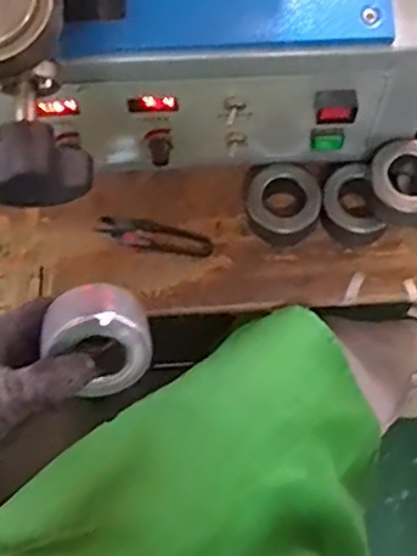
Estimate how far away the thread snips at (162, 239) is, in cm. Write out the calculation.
Edge pixels: (97, 226), (215, 245)
True span: about 10.0 cm
Span in pixels = sqrt((215 - 97)^2 + (245 - 226)^2) = 120 px
Focal length: about 680 px
Depth = focal length * true span / span in pixels = 680 * 10.0 / 120 = 56.7 cm
